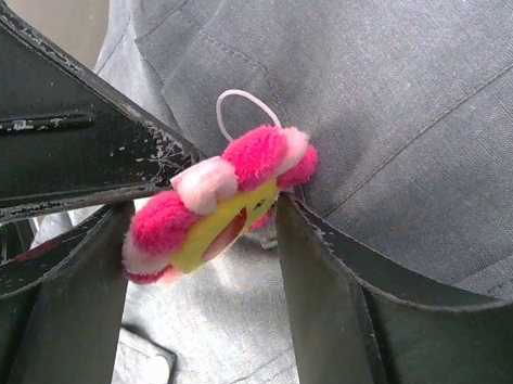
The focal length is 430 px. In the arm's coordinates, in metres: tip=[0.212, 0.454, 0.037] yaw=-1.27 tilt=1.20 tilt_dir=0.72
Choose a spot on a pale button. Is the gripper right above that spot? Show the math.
Pale button: at (157, 371)
Spot straight below the gripper: (206, 200)
Error right in the image ≈ -0.057 m
Error up in the image ≈ -0.078 m
Image right, in the arm's axes = (cos(yaw), sin(yaw)) = (cos(-1.27), sin(-1.27)) = (0.296, -0.955)
Image up, in the arm's axes = (-sin(yaw), cos(yaw)) = (0.955, 0.296)
Move = error right × image right + error up × image up = -0.057 × (0.296, -0.955) + (-0.078) × (0.955, 0.296) = (-0.091, 0.031) m
Goal = tip + move = (0.212, 0.454) + (-0.091, 0.031) = (0.121, 0.485) m
Length of the move = √((-0.091)² + 0.031²) = 0.096 m
Lined up (within 0.02 m)? 0.096 ≥ 0.02, so no
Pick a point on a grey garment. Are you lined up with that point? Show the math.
Grey garment: at (388, 11)
Spot straight below the gripper: (206, 200)
Error right in the image ≈ 0.060 m
Error up in the image ≈ 0.056 m
Image right, in the arm's axes = (cos(yaw), sin(yaw)) = (cos(-1.27), sin(-1.27)) = (0.296, -0.955)
Image up, in the arm's axes = (-sin(yaw), cos(yaw)) = (0.955, 0.296)
Move = error right × image right + error up × image up = 0.060 × (0.296, -0.955) + 0.056 × (0.955, 0.296) = (0.071, -0.041) m
Goal = tip + move = (0.212, 0.454) + (0.071, -0.041) = (0.283, 0.413) m
Length of the move = √(0.071² + (-0.041)²) = 0.082 m
Lined up (within 0.02 m)? 0.082 ≥ 0.02, so no
